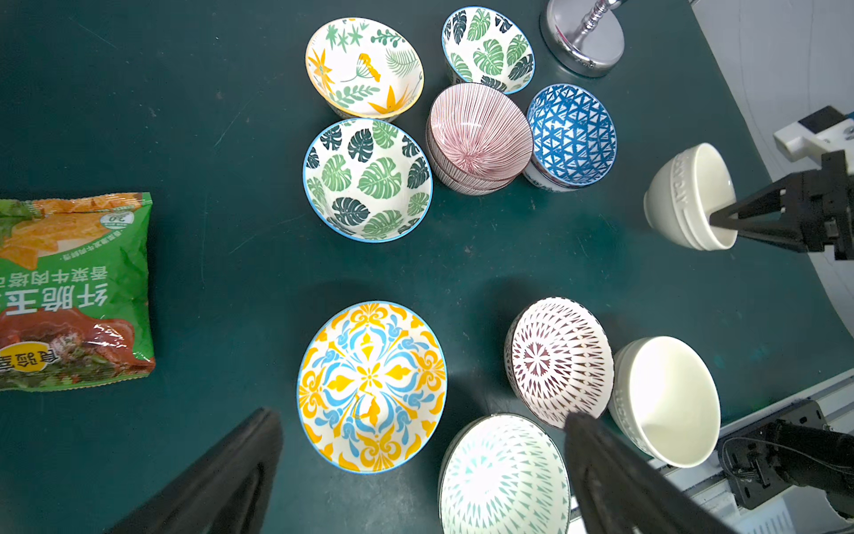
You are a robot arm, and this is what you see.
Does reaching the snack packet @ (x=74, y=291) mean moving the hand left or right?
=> left
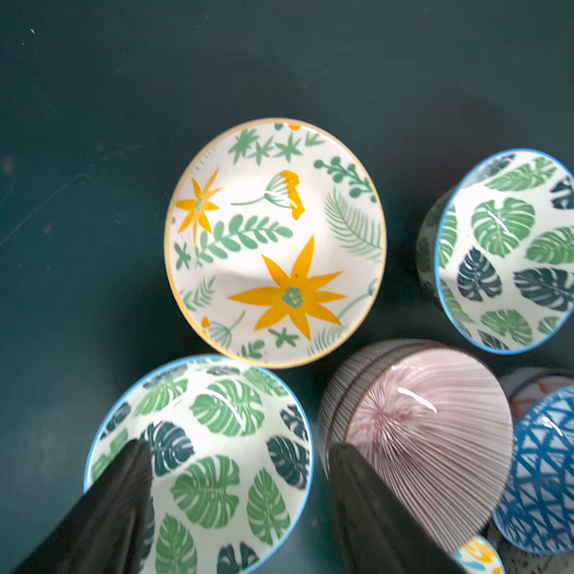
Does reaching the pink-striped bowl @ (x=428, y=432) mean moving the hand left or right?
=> right
